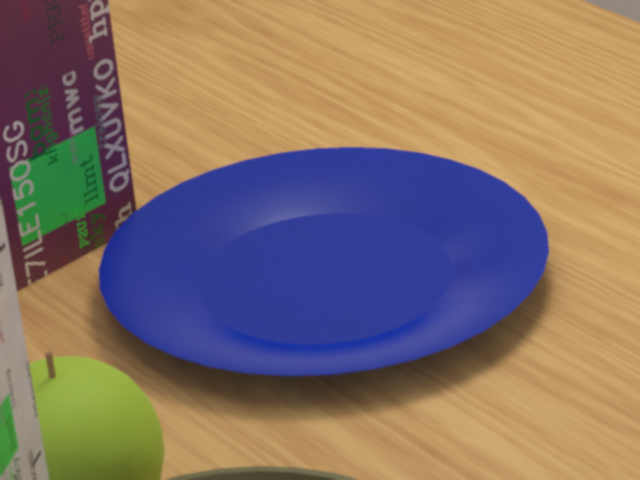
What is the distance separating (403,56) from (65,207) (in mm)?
251

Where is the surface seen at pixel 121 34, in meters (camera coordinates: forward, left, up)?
(1.166, 0.110, 0.114)

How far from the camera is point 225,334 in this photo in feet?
2.859

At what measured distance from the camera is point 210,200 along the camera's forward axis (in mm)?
963

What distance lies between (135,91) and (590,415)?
0.378 m

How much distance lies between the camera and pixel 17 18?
34.73 inches

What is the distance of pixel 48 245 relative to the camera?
36.78 inches

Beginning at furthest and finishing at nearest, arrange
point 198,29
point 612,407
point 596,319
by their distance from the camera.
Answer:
1. point 198,29
2. point 596,319
3. point 612,407

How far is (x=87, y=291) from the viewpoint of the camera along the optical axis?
925 millimetres

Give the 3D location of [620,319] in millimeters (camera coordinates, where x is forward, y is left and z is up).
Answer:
(873, -125, -33)

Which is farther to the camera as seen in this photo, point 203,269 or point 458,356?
point 203,269

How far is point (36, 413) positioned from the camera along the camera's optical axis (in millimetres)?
701

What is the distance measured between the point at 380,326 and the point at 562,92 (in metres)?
0.238

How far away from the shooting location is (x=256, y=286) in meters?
0.910

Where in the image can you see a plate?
[323, 261]

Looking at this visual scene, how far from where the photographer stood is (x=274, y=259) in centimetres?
92.9

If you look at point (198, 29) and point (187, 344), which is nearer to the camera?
point (187, 344)

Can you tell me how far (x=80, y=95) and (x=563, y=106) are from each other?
0.849 ft
